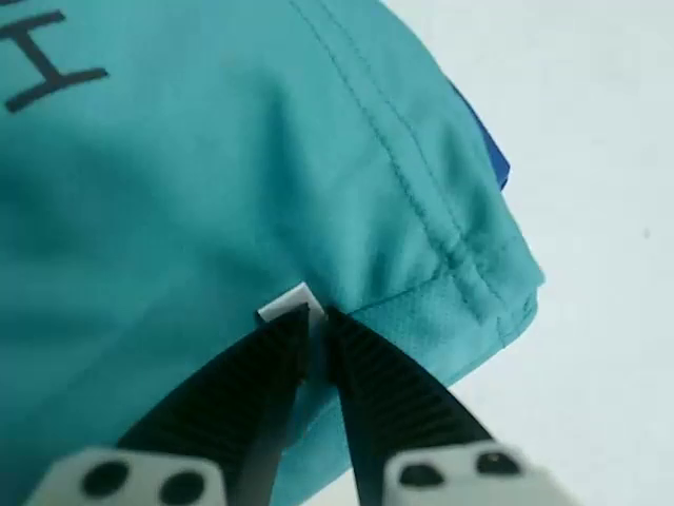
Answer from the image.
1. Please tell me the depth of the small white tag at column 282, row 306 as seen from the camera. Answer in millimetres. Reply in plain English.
The small white tag at column 282, row 306 is at a depth of 143 mm.
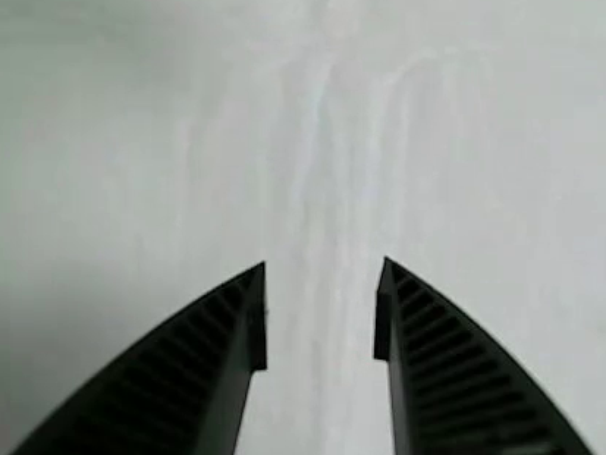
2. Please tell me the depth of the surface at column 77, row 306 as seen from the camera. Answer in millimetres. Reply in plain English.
The surface at column 77, row 306 is at a depth of 224 mm.
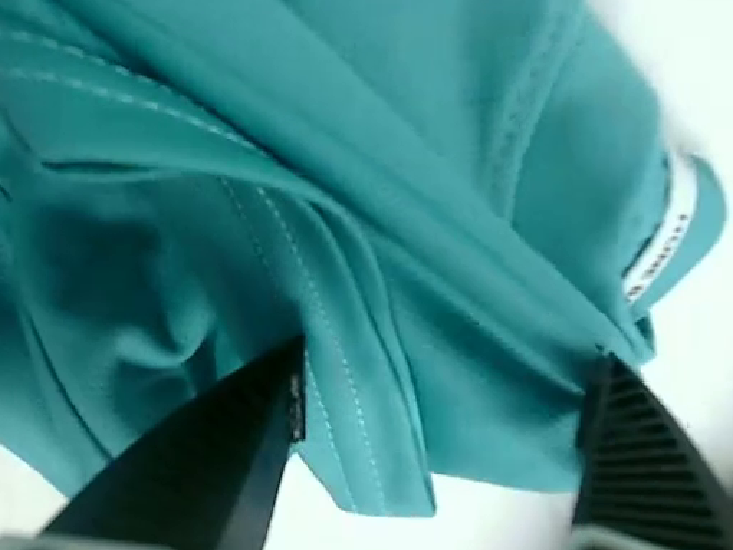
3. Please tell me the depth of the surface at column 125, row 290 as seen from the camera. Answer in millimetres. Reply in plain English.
The surface at column 125, row 290 is at a depth of 122 mm.
